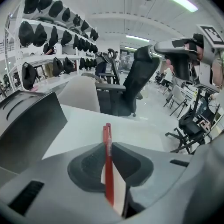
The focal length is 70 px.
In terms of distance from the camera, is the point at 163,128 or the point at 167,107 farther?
the point at 167,107

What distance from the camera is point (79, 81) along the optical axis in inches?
16.57

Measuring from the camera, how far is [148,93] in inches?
113.38

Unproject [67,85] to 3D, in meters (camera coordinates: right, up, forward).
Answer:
(-0.349, 0.213, 0.441)

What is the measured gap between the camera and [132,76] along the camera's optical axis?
72.1 centimetres

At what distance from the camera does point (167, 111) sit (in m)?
1.927

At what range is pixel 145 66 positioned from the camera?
1.689 feet

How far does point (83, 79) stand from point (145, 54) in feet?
1.913

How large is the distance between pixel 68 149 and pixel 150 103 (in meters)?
2.525

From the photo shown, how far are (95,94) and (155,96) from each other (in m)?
3.212

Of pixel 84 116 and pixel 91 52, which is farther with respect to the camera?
pixel 91 52

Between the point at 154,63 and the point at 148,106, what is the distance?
180.8 centimetres

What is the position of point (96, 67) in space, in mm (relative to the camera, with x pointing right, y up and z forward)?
(-488, 1475, 1920)

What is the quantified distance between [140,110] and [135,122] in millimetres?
1810

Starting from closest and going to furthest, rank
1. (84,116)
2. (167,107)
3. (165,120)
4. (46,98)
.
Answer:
(46,98), (84,116), (165,120), (167,107)

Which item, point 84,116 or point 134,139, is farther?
point 84,116

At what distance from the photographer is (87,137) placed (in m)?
0.121

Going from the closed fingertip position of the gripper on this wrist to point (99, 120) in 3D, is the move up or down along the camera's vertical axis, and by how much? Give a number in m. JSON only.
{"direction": "up", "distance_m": 0.031}

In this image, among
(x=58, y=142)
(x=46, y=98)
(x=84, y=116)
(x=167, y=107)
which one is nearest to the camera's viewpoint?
(x=46, y=98)

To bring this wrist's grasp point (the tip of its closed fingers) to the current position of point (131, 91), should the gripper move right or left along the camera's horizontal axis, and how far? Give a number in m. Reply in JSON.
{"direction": "right", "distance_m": 0.217}

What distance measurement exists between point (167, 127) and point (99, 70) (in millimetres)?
2687

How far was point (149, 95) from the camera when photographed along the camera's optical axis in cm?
267.8

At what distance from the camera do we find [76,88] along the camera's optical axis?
440 millimetres

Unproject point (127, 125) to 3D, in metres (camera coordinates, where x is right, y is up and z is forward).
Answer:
(0.038, -0.033, 0.159)

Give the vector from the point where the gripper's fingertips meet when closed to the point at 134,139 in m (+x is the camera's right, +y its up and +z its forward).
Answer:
(0.048, -0.008, 0.020)

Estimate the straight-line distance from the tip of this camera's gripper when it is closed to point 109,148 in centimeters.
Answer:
1.5

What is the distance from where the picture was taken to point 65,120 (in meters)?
0.129
